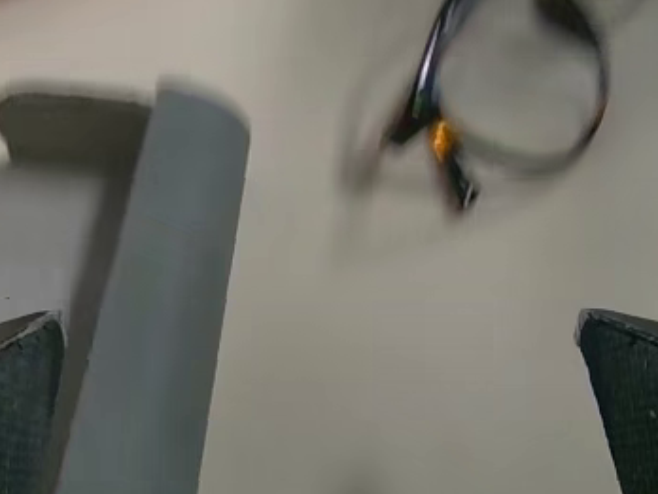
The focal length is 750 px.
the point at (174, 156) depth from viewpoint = 14.6cm
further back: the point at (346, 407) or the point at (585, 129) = the point at (585, 129)
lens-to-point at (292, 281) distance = 16.2cm
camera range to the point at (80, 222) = 17.1cm
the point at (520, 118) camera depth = 18.6cm
